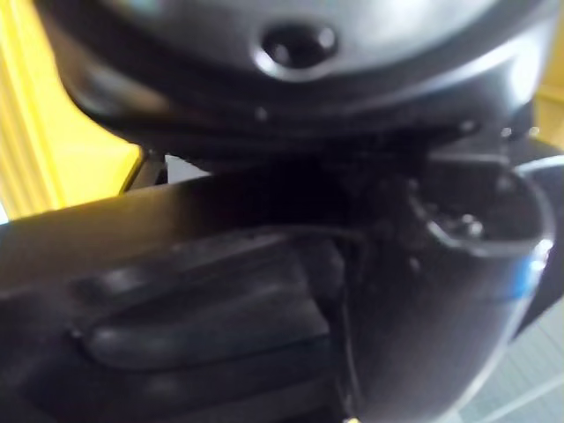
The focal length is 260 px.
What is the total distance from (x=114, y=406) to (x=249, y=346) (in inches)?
1.69

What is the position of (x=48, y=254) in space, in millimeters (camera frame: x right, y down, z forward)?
(-53, 6, 57)

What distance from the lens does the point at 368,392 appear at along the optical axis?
0.063 metres

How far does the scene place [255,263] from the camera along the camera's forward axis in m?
0.063

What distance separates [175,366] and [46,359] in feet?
0.098

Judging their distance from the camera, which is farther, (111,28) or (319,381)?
(319,381)

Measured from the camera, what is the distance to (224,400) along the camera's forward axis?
0.256ft

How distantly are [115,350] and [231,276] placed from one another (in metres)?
0.035

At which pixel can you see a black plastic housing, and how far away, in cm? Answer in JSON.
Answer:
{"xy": [177, 98], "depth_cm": 4.9}

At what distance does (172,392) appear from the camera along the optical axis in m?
0.075

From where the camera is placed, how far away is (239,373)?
0.075 meters

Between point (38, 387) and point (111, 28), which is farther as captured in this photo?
point (38, 387)

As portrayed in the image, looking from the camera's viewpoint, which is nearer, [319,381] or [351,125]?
[351,125]

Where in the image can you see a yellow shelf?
(53, 132)

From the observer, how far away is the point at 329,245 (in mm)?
61

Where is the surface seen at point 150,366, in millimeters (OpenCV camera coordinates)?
(-38, 36, 70)

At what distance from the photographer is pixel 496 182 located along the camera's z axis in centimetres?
4.5

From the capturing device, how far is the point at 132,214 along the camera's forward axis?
0.060 metres
